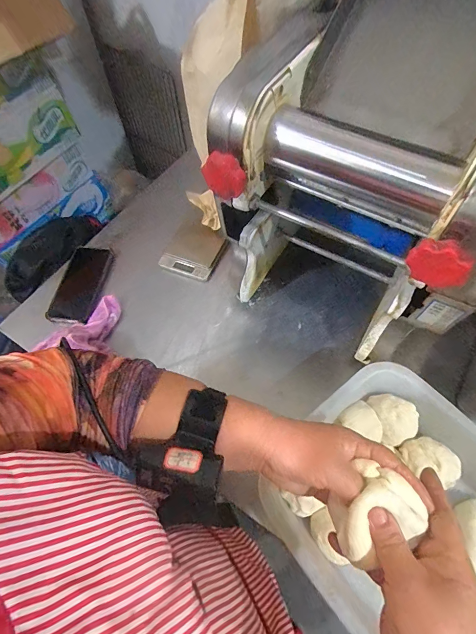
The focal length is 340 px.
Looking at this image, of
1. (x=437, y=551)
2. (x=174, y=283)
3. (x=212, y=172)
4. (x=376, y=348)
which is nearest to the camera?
(x=437, y=551)

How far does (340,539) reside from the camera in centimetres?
26.9

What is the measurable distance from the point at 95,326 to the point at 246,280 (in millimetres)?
271

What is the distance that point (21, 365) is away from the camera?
0.907ft

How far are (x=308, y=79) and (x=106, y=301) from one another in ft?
1.492

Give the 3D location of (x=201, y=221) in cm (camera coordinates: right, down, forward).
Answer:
(-7.2, -19.0, 67.4)

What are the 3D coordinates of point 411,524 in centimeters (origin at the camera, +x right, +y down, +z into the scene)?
(13.3, 15.9, 25.9)

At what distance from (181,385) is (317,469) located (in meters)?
0.137

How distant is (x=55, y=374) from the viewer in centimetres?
28.2

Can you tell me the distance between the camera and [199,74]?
1.619 ft

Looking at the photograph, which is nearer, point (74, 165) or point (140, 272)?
point (140, 272)

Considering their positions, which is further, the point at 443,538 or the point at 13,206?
the point at 13,206

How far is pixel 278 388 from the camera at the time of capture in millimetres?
548

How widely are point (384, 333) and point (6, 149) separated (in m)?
0.802

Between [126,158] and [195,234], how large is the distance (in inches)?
34.96

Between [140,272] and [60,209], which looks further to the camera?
[60,209]

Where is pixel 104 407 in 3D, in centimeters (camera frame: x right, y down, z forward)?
(-11.3, 7.7, 28.8)

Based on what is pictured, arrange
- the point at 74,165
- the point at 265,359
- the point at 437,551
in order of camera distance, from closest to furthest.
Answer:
the point at 437,551, the point at 265,359, the point at 74,165

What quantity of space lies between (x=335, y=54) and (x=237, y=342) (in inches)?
16.16

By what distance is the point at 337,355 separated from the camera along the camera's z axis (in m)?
0.558

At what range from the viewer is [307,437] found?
11.13 inches

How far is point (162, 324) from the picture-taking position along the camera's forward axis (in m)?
0.603

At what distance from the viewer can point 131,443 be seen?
0.975ft
